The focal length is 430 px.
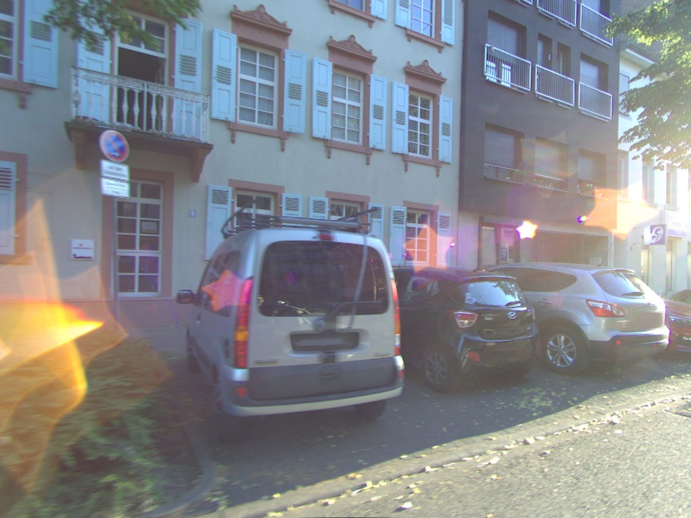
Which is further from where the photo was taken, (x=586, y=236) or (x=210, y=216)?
(x=586, y=236)

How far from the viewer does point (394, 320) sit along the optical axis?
154 inches

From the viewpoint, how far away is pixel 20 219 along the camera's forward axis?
7882 mm

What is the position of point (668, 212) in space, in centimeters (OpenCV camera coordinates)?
(1510, -208, 1968)

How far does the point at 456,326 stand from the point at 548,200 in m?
12.0

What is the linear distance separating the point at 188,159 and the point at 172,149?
38cm

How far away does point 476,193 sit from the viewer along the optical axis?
13426 millimetres

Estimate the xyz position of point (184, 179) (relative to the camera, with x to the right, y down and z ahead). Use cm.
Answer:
(-349, -166, 927)

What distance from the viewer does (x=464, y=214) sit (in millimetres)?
13451

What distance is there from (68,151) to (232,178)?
313cm

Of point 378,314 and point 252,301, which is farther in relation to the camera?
point 378,314

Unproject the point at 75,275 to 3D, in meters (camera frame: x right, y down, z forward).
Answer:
(-5.24, 0.30, 8.33)

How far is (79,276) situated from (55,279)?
0.39 meters

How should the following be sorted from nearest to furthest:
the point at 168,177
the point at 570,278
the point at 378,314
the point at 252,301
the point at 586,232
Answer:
the point at 252,301 → the point at 378,314 → the point at 570,278 → the point at 168,177 → the point at 586,232

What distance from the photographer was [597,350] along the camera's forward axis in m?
5.69

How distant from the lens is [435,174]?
12.8m

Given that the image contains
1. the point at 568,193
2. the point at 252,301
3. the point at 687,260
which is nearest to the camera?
the point at 252,301

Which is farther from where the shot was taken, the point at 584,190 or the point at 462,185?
the point at 584,190

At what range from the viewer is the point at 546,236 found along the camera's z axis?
19.4m

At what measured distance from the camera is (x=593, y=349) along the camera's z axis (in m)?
5.71

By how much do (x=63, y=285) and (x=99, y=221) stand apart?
1338 mm

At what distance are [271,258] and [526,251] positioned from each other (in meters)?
18.6

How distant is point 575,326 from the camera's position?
6.06 metres
